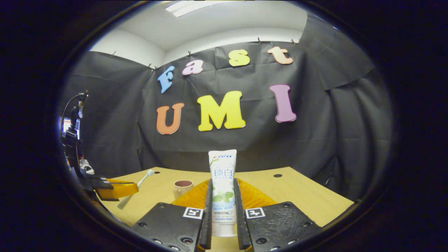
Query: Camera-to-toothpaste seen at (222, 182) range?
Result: That's 115 millimeters.
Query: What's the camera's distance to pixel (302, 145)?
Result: I'd estimate 624 millimeters.
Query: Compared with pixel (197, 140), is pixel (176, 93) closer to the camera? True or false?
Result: false
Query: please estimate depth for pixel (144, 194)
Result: That's 340 millimeters.
